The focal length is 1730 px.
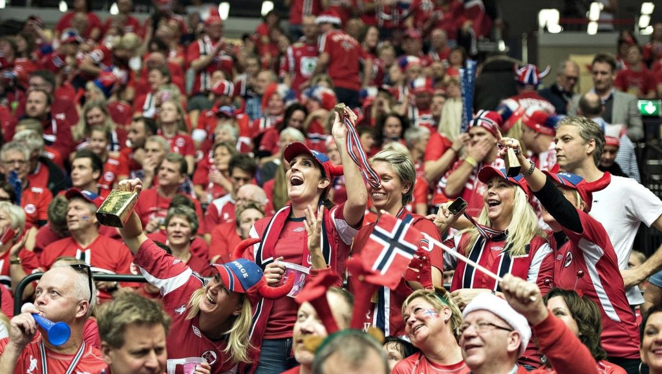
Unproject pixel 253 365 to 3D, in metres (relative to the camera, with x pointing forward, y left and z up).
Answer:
(9.87, 0.44, -1.02)

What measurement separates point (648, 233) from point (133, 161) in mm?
6888

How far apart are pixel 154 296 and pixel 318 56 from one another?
16.1m

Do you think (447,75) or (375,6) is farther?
(375,6)

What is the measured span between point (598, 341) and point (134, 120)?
502 inches

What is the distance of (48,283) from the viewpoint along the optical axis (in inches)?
375

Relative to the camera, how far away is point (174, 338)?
10086 millimetres

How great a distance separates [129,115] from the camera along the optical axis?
83.7 ft

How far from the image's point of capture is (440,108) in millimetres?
21422

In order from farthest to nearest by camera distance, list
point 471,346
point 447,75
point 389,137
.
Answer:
point 447,75
point 389,137
point 471,346

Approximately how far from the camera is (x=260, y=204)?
1560cm

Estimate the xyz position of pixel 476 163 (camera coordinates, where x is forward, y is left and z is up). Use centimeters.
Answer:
(1431, -121, 19)

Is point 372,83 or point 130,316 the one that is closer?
point 130,316

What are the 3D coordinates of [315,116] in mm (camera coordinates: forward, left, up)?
(21922, 201, 892)

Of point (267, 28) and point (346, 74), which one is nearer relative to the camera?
point (346, 74)

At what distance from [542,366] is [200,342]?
2066mm

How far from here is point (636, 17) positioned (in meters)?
34.5

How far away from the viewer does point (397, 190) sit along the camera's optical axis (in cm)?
998

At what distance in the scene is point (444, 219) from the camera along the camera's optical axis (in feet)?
35.7

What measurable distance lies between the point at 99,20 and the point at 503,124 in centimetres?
1958

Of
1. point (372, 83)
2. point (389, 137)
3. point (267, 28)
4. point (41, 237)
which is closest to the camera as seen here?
point (41, 237)

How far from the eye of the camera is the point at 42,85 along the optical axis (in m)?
24.2

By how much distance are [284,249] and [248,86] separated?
17.8m
